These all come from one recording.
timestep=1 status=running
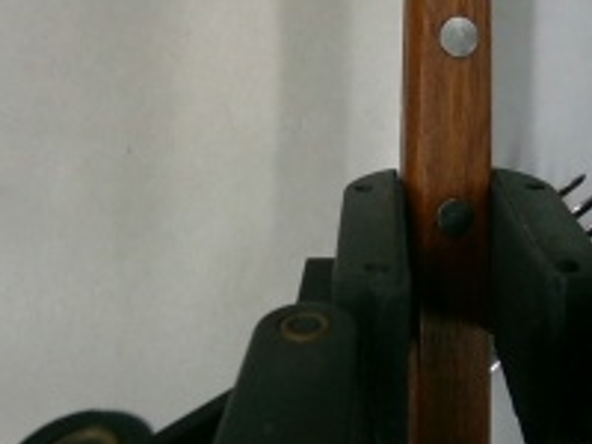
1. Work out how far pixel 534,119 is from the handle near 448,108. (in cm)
6.9cm
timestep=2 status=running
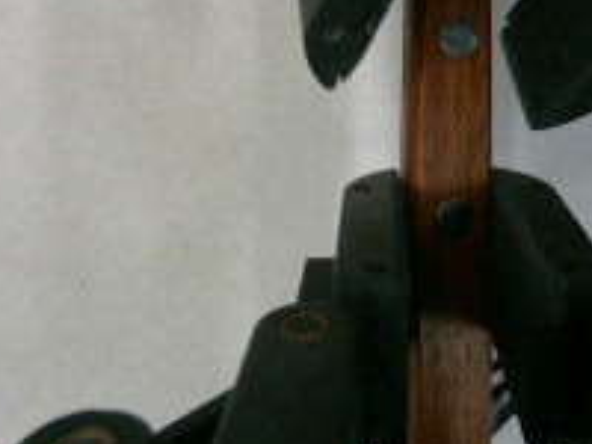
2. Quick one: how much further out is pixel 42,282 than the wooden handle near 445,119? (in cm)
7.8cm
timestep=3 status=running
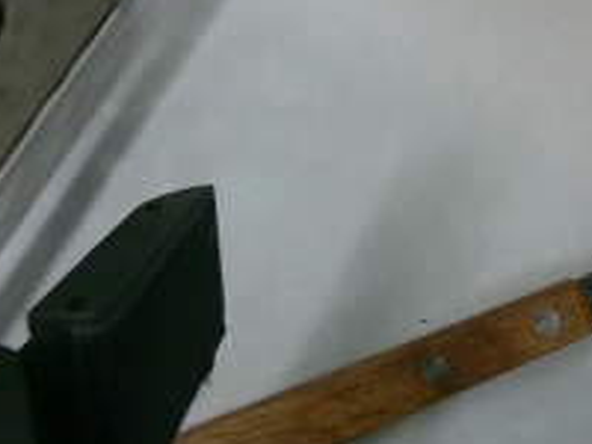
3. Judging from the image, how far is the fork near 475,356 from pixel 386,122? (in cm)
6.2cm
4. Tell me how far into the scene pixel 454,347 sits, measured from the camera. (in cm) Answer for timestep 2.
8.6cm
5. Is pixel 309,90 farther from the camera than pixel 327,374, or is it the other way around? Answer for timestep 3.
Pixel 309,90
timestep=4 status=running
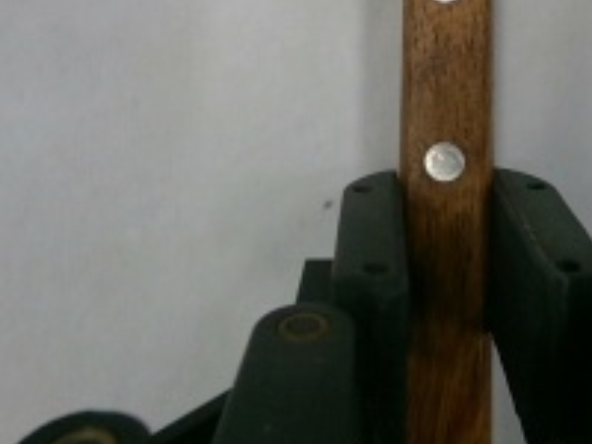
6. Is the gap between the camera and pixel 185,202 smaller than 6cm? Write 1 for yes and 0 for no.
0
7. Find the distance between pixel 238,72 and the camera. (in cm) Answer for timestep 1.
15.3cm
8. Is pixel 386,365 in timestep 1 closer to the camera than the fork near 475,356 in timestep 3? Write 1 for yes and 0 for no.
1
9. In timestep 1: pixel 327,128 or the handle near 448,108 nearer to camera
The handle near 448,108
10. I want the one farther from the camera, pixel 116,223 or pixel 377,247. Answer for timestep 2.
Pixel 116,223
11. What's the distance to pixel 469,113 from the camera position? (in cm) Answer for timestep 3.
16.0cm
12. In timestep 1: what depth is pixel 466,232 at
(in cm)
8.5cm
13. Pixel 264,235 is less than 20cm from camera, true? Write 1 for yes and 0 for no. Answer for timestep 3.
1
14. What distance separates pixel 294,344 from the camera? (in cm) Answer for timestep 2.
6.2cm
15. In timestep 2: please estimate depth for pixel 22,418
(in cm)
16.5cm
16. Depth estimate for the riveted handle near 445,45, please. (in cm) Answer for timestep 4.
8.1cm
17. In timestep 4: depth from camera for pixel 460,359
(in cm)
8.6cm
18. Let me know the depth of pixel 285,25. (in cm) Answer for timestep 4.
10.7cm
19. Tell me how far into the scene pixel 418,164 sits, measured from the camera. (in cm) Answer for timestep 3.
16.0cm
